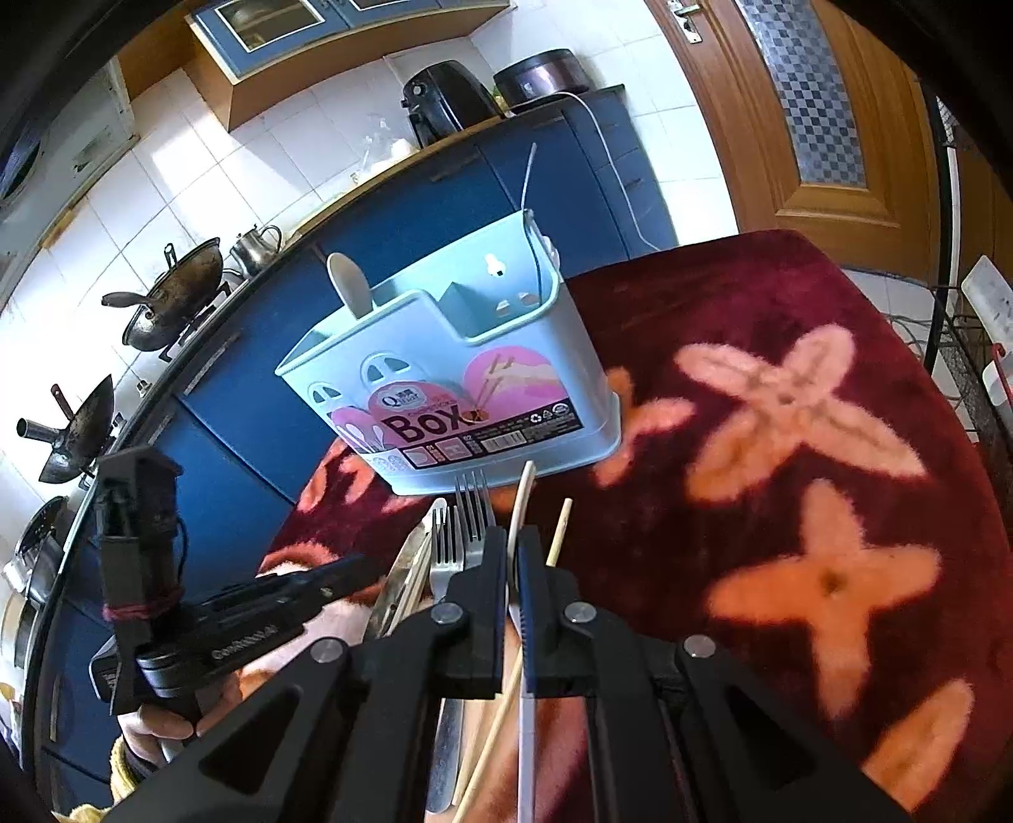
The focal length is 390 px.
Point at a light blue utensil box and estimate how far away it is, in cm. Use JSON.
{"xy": [473, 364], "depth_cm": 19.4}
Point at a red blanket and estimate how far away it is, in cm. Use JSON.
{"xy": [792, 498], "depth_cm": 14.8}
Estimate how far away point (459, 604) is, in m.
0.088
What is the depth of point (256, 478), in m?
0.647
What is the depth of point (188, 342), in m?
0.508
